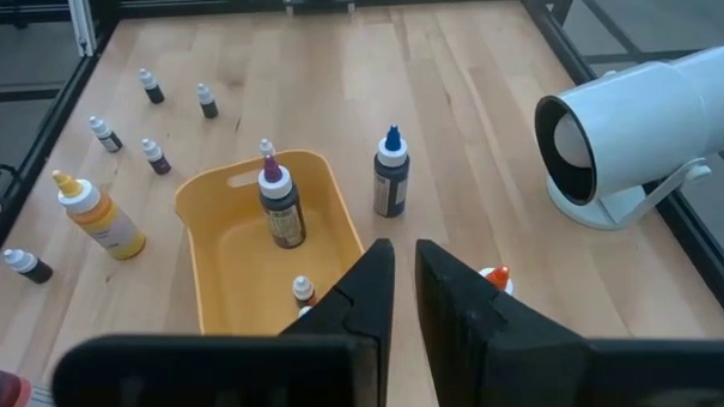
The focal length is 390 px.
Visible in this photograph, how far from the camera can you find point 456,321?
0.237 ft

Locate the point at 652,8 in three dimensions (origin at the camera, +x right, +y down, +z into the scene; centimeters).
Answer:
(180.2, -120.4, 236.4)

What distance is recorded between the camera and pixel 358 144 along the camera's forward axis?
49.2 cm

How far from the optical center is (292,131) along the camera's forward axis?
1.663ft

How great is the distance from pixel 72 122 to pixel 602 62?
2.35 m

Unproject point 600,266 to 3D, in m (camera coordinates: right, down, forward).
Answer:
(0.241, 0.064, 0.392)

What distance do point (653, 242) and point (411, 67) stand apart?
15.13 inches

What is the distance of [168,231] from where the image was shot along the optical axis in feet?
1.37

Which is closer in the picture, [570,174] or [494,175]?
[570,174]

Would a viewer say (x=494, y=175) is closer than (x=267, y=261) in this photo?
No

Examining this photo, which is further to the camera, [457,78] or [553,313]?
[457,78]

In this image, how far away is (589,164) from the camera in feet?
1.17

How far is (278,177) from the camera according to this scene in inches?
13.05

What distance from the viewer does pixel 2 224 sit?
41.6 centimetres

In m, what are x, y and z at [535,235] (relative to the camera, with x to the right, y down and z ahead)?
(0.185, 0.034, 0.414)

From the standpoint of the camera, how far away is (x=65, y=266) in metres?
0.40

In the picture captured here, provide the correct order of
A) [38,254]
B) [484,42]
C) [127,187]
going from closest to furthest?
1. [38,254]
2. [127,187]
3. [484,42]

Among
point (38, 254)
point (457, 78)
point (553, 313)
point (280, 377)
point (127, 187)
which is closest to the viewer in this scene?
point (280, 377)

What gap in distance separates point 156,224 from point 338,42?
0.39 metres

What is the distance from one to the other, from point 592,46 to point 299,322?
2601 millimetres

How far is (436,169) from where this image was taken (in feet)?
1.53

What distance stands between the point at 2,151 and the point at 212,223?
12.27 inches

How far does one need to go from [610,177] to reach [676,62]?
0.12 m
